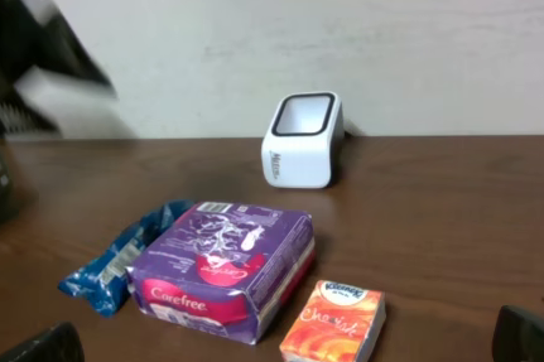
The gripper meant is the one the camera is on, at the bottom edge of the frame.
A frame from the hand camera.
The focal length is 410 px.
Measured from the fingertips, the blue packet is 31.8cm away.
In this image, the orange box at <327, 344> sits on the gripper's right.
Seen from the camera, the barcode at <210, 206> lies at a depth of 39.8cm.
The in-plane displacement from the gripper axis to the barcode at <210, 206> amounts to 6.8cm left and 9.7cm down.
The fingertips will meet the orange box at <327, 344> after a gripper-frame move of 3.2cm right, 12.6cm down and 13.5cm forward.
